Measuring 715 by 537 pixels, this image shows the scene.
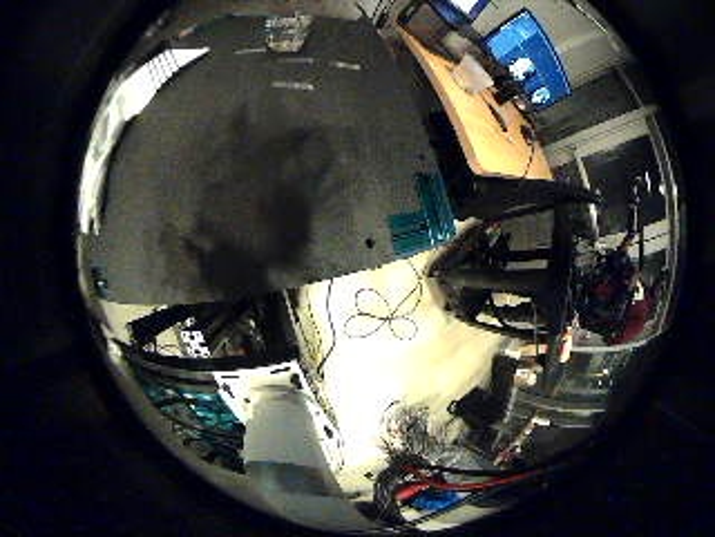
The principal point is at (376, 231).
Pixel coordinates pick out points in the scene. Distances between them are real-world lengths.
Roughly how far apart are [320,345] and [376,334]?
1.169 feet

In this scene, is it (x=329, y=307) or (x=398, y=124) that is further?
(x=329, y=307)

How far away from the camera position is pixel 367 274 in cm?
98.4

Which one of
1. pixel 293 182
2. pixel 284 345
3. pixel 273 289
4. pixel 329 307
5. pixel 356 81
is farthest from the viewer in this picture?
pixel 329 307

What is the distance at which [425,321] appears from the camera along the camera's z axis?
1125 millimetres

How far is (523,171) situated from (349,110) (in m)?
0.610

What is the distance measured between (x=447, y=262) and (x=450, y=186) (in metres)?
0.507

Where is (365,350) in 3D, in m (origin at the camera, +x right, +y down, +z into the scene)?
(-0.098, 0.787, 0.913)

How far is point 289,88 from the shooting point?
5.55 inches

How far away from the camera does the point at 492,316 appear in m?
1.111

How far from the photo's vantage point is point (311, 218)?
0.135 meters

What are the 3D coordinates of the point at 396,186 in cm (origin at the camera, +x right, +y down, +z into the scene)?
(1.7, -4.3, 17.9)

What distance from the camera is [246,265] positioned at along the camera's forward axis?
0.106 metres

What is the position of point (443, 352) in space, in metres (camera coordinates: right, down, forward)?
(0.544, 1.089, 1.179)

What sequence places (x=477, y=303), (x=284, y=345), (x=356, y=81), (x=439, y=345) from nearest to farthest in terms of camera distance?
(x=356, y=81) < (x=284, y=345) < (x=477, y=303) < (x=439, y=345)

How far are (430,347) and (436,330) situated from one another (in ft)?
0.523

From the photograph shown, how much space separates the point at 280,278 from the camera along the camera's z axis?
0.116m

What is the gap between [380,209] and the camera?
0.545 feet

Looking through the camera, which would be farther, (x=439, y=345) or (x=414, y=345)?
(x=439, y=345)

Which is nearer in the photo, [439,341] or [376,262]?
[376,262]

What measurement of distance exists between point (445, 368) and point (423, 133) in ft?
5.936

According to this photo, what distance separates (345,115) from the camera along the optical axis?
0.166m
